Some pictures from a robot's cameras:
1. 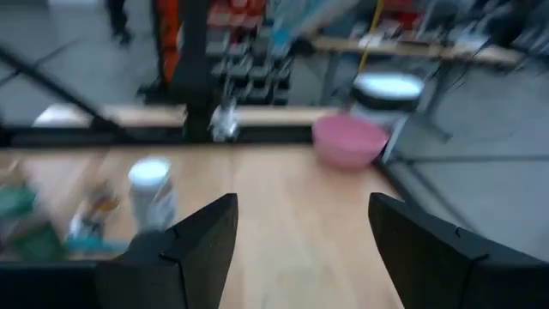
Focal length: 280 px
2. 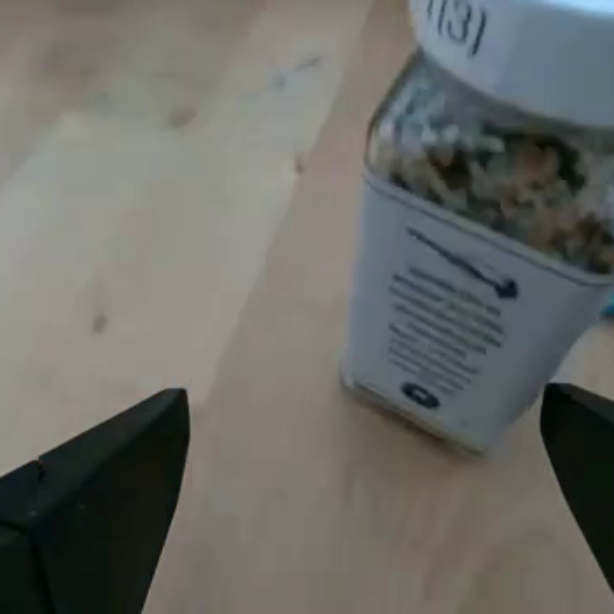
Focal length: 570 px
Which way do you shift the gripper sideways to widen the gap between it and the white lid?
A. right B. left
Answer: B. left
